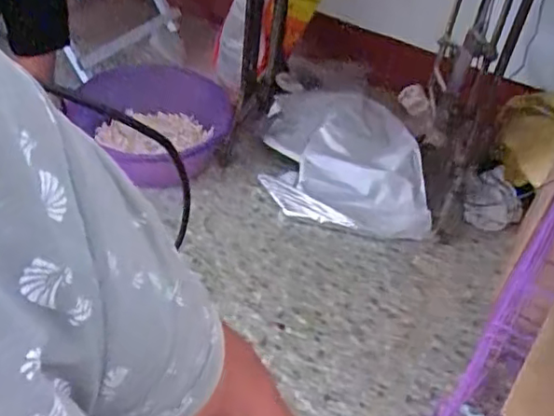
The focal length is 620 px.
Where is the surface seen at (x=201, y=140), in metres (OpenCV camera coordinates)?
(-0.175, -0.158, 1.445)

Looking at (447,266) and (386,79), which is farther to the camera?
(386,79)

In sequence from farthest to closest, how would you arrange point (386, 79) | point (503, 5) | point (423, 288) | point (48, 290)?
point (386, 79) > point (423, 288) > point (503, 5) > point (48, 290)

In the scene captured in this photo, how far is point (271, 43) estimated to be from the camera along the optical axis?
4.926ft

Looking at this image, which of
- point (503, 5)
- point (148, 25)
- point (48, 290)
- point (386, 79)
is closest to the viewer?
point (48, 290)

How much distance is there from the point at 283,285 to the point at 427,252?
317mm

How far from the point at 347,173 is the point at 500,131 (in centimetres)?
42.3

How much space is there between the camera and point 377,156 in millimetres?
1353

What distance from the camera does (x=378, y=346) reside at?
44.21 inches

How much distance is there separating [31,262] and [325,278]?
1.034 meters

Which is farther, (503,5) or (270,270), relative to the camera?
(270,270)

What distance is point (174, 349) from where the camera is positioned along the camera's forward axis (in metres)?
0.266

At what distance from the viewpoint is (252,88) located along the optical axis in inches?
57.25

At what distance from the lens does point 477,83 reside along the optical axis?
55.11 inches

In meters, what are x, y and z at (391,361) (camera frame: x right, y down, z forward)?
(0.203, 0.273, 1.103)

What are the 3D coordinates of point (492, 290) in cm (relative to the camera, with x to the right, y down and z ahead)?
(42.3, 16.2, 121.4)

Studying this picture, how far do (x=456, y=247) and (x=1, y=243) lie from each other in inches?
47.50

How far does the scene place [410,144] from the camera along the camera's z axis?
133.8cm

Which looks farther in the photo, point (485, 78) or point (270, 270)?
point (485, 78)

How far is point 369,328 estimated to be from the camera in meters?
1.148

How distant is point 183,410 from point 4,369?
0.123 metres

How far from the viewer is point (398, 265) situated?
1249 millimetres

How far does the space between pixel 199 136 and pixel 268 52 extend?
0.831 feet
